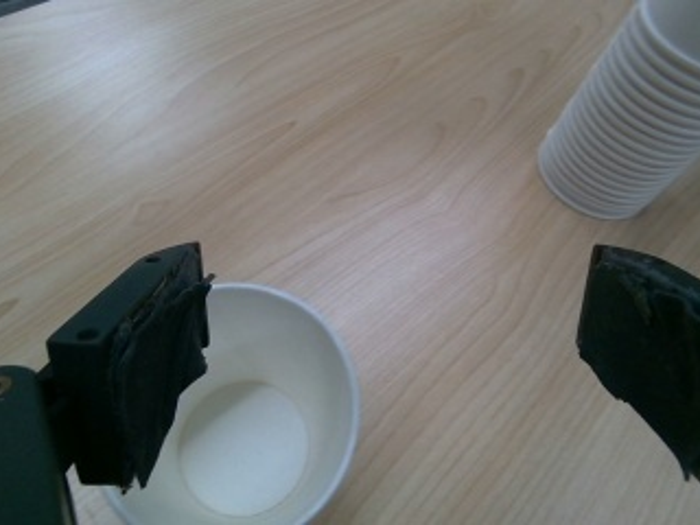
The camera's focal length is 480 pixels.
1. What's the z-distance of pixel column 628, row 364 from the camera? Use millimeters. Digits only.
80
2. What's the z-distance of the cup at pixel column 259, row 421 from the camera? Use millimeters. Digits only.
202
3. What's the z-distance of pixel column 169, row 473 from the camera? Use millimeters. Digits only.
183
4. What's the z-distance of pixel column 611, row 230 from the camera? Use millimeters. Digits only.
280
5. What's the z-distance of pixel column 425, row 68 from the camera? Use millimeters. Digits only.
330
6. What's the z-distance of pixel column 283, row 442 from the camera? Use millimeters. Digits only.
199
